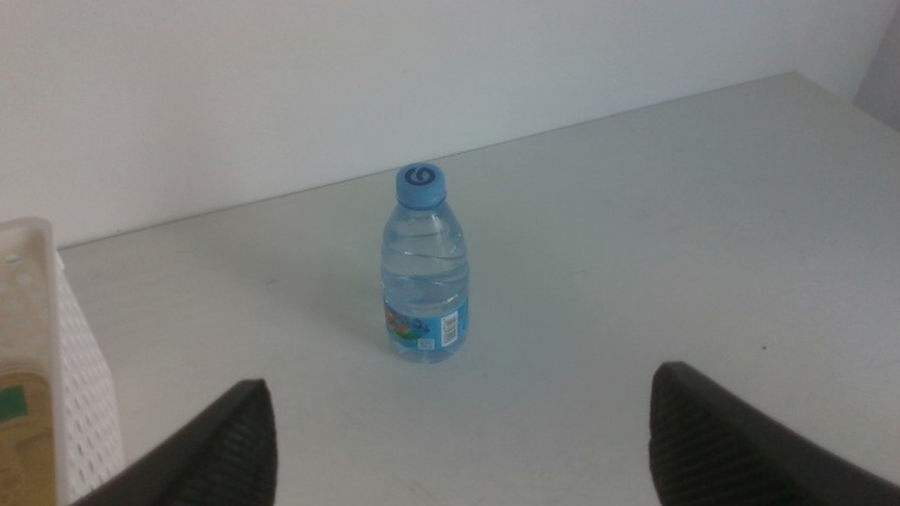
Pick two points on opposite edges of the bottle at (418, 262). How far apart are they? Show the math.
True size ≈ 6.1 cm
Opposite edges: (381, 262), (467, 262)
Size in the image = 467 - 381 = 86 px
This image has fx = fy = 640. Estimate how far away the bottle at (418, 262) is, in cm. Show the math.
Depth = focal length * true size / size in the image = 640 * 6.1 / 86 = 45.4 cm
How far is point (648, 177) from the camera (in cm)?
66.2
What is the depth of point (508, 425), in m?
0.454
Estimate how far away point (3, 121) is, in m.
0.497
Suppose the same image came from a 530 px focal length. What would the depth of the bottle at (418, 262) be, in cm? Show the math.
Depth = focal length * true size / size in the image = 530 * 6.1 / 86 = 37.6 cm
